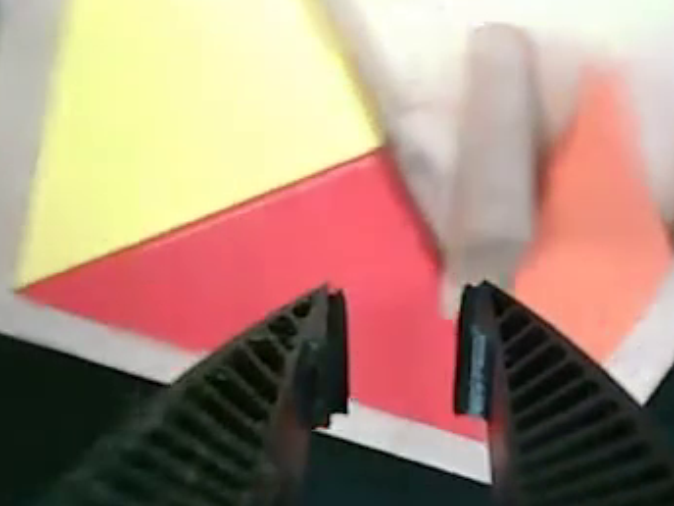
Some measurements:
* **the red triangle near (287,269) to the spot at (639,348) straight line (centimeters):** 6.2
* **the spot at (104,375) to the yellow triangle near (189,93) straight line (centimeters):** 6.2
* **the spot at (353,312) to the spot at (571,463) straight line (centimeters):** 6.5
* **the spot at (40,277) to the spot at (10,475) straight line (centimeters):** 5.5
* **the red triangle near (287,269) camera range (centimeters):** 14.9
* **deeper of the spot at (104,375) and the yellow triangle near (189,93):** spot at (104,375)
